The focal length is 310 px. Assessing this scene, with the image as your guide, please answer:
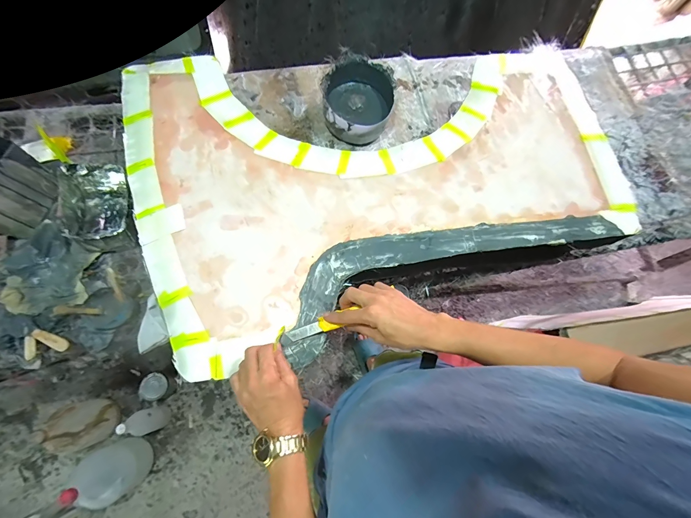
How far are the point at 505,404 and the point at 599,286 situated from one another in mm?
1666

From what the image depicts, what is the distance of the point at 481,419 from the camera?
10.38 inches

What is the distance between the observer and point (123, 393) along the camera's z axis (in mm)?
1230

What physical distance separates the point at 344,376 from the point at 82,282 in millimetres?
972

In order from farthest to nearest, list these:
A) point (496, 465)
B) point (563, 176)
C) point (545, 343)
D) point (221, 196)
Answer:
1. point (563, 176)
2. point (221, 196)
3. point (545, 343)
4. point (496, 465)

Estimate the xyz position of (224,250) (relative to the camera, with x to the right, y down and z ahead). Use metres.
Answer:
(-0.199, -0.013, 0.505)

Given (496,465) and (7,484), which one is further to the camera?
(7,484)

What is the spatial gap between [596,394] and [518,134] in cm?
54.1

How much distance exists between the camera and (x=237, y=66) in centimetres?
126.5

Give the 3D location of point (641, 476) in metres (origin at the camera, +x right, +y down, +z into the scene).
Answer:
(0.163, 0.119, 0.168)

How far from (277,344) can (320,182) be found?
28.9 centimetres

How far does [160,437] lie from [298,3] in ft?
5.745

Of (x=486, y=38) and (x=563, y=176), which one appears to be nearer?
(x=563, y=176)

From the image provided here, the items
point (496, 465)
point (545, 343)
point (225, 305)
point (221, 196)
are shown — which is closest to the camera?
point (496, 465)

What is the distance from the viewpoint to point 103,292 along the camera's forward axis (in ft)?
2.014

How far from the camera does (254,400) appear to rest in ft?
1.256

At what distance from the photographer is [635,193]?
77.9 cm

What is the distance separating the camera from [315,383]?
1278 mm

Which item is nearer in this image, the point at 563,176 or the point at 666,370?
the point at 666,370

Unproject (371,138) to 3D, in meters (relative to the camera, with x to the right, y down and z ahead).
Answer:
(0.063, -0.291, 0.743)

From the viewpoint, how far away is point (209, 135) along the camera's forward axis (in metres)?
0.567

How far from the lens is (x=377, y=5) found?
121.4cm

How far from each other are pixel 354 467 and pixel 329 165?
467mm
